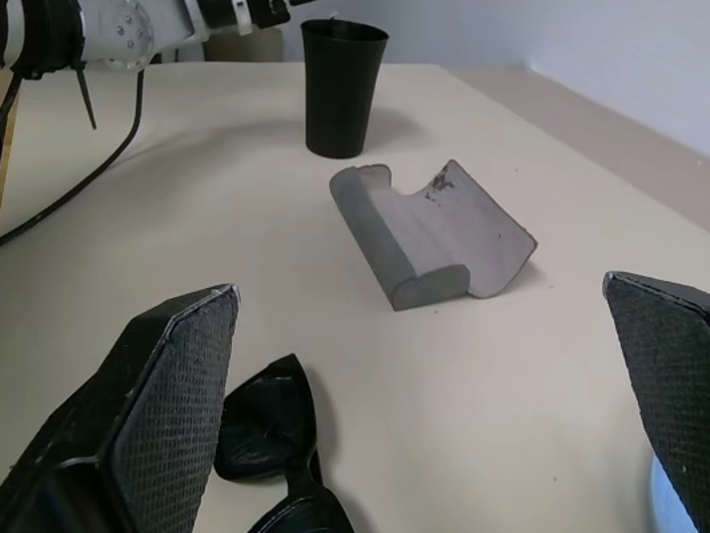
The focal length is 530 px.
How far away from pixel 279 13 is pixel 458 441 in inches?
14.44

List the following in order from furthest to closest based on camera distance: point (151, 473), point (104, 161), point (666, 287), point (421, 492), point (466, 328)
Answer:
point (104, 161) > point (466, 328) > point (421, 492) > point (666, 287) > point (151, 473)

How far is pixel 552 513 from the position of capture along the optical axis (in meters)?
0.25

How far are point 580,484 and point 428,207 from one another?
0.27 m

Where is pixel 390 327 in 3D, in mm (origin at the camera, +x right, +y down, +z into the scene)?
(24, 40, 343)

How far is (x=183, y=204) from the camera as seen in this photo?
43.3cm

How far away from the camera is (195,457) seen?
0.08 metres

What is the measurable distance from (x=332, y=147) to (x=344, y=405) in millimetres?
316

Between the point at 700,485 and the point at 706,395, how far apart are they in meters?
0.01

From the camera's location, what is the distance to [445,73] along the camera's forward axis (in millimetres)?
854

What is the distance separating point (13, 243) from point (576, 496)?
39.5 centimetres

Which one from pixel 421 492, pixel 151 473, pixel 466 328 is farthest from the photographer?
pixel 466 328

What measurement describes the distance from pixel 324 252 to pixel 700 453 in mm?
342

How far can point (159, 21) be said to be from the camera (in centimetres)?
40.8

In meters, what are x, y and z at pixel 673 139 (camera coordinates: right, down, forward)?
(0.450, -0.180, 0.716)

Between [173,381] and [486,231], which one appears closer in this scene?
[173,381]

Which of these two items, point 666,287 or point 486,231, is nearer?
point 666,287

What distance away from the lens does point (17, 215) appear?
1.305 feet

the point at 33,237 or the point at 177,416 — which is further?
the point at 33,237

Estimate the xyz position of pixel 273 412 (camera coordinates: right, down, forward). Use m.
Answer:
(-0.042, 0.075, 0.268)

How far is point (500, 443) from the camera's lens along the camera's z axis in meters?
0.28

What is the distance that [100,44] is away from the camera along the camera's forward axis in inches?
14.87

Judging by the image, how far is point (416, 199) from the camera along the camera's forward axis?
47.8cm
